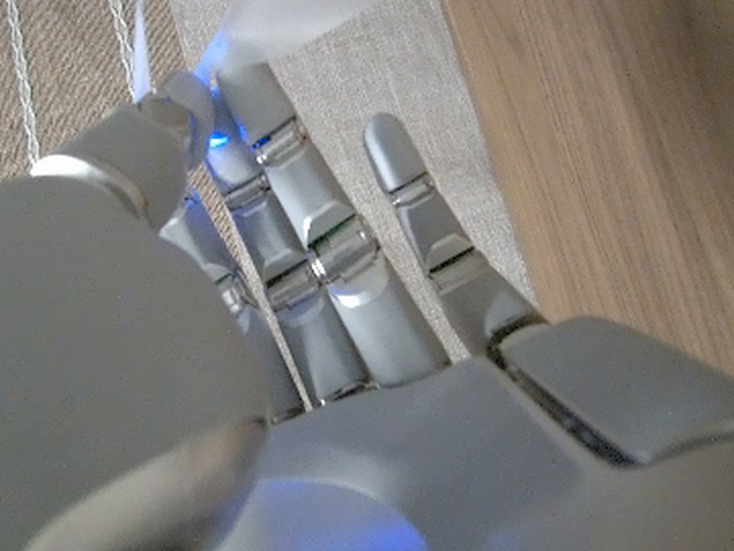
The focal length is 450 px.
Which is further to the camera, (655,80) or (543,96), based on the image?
(543,96)

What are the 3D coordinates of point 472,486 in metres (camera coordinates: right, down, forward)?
(0.013, 0.026, 0.064)

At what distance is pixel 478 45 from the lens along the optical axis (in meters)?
0.404

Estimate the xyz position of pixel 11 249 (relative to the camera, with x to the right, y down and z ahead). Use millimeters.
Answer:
(-41, -3, 46)

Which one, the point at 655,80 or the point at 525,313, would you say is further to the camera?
the point at 655,80

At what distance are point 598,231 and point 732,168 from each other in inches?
3.66

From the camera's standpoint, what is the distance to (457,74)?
1.459 ft

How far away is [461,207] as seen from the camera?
41.9cm

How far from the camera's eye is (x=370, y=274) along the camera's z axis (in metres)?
0.109

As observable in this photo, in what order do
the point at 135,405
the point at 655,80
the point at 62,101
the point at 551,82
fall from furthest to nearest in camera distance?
the point at 62,101
the point at 551,82
the point at 655,80
the point at 135,405

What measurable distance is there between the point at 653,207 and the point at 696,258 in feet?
0.105

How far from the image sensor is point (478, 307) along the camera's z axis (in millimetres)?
113

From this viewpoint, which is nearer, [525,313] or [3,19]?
[525,313]

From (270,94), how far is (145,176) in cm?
4.7

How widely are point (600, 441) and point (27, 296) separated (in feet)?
0.242

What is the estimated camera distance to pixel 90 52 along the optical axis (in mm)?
414

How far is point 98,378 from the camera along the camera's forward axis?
4.2 centimetres

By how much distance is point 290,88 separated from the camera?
42.6 centimetres

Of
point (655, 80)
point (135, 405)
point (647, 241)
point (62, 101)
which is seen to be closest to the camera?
point (135, 405)

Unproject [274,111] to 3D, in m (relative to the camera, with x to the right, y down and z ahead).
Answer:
(-0.023, -0.037, 0.108)

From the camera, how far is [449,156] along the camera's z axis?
428 millimetres

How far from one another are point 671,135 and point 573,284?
0.123 m

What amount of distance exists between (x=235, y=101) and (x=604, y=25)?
0.242m
